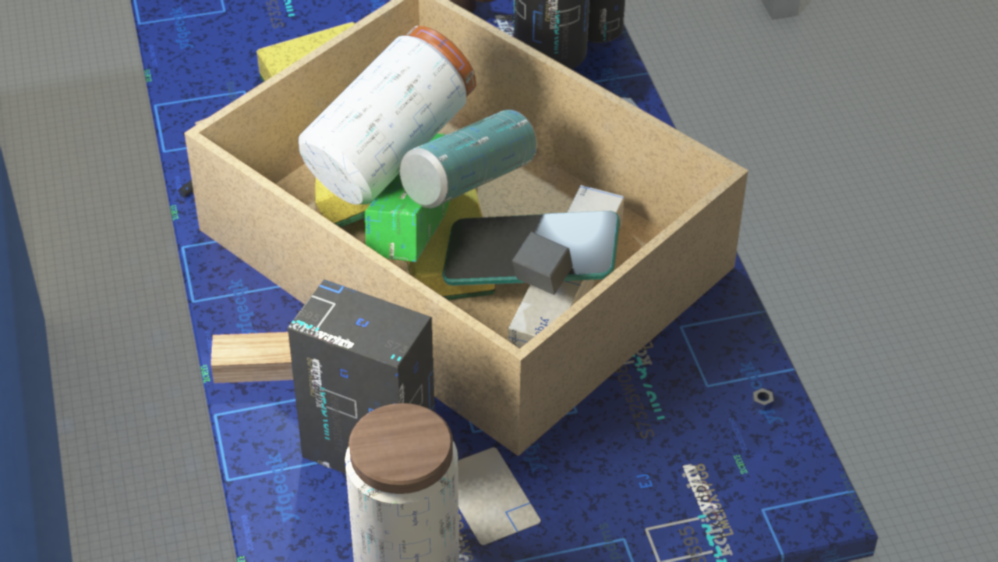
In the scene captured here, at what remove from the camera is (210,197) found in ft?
5.362

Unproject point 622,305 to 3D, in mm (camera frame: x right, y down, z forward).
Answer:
(104, 21, 1511)

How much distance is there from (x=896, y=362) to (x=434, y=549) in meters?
1.536

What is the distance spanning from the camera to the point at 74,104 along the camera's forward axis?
10.326 feet

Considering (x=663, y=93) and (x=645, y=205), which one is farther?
(x=663, y=93)

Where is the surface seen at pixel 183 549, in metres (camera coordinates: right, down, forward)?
(-0.437, 0.371, 2.492)

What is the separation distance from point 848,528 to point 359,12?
2.628 ft

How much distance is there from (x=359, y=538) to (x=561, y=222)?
37.7 cm

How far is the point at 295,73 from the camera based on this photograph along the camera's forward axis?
1.665m

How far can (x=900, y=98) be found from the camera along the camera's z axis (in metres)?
3.176

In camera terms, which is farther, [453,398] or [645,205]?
[645,205]

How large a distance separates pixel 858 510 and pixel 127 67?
2.080 metres

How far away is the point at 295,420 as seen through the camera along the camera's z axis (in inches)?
60.08

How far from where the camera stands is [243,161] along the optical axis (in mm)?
1672

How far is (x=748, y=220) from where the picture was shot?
116.43 inches

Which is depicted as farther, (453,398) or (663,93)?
(663,93)

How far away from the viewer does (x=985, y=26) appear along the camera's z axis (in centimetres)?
332.1
